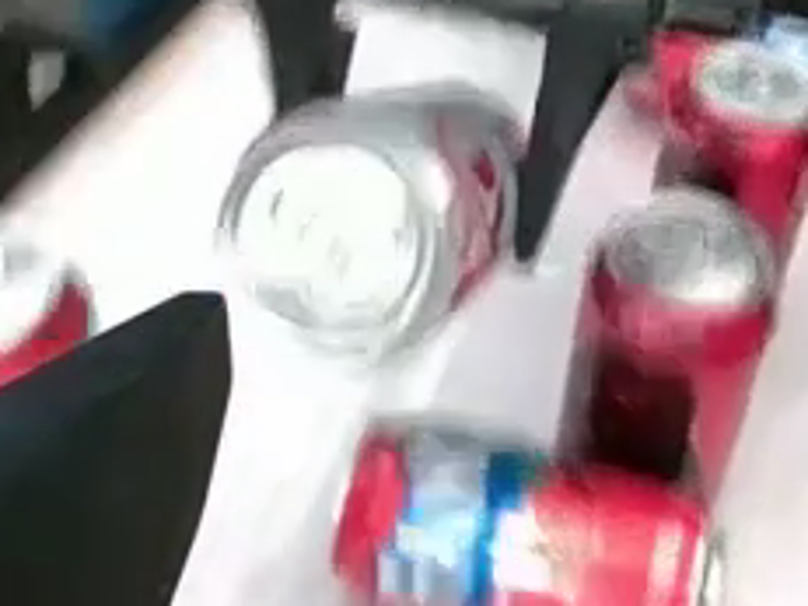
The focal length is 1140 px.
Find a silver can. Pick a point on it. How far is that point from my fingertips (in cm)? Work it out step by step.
Where the fingertips would meet: at (593, 338), depth ≈ 11.0 cm
Silver can: at (376, 183), depth ≈ 26.3 cm
Ahead = object depth − fingertip depth = 26.3 − 11.0 = 15.3 cm
Right of the fingertips ≈ -3.6 cm
Down from the fingertips ≈ -0.9 cm
Total distance = √(ahead² + right² + down²) = √(15.3² + (-3.6)² + (-0.9)²) = 15.7 cm
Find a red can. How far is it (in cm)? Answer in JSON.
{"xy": [505, 548], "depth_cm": 35.0}
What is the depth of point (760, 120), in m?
0.434
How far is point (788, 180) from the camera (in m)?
0.441
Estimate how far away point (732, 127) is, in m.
0.436
